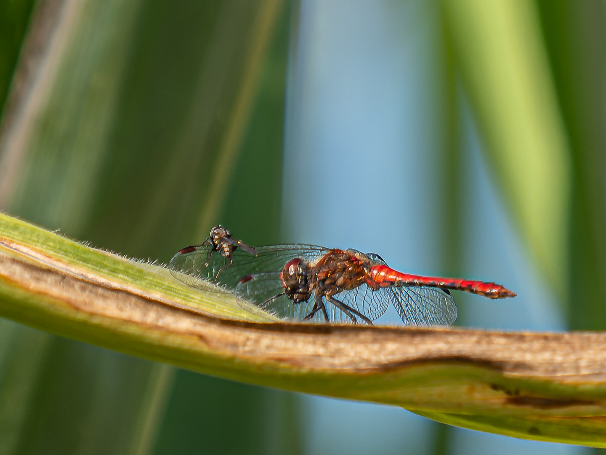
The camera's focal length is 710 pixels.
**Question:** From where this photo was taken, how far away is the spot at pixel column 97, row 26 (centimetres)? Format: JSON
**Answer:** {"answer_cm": 6.1}

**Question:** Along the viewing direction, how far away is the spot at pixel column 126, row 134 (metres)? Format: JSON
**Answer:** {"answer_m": 0.061}

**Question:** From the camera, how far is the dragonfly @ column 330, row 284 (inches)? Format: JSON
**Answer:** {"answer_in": 3.8}

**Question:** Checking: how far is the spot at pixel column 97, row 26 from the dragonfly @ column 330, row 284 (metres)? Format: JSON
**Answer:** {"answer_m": 0.049}

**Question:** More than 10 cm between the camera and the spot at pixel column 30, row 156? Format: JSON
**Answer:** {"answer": false}

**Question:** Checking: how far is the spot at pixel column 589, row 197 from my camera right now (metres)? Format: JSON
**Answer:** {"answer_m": 0.073}

